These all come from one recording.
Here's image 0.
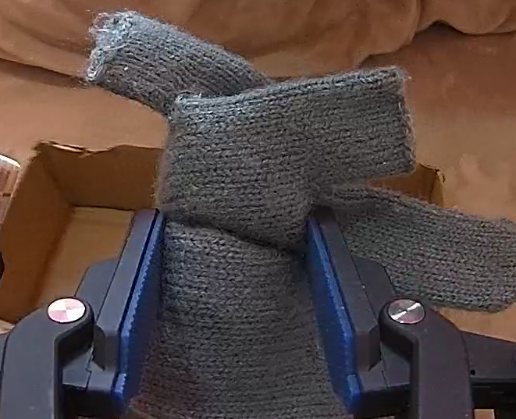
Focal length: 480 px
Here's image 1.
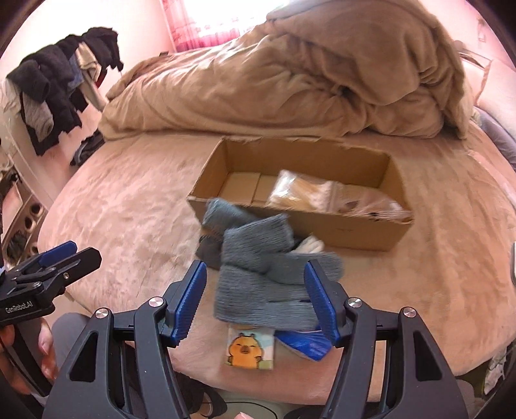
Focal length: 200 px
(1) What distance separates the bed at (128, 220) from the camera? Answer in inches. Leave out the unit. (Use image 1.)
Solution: 11.9
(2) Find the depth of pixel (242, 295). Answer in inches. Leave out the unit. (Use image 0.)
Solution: 4.7
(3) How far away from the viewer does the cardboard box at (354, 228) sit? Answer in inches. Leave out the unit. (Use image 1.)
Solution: 7.2
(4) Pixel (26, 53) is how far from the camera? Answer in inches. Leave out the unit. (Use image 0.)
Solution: 17.2
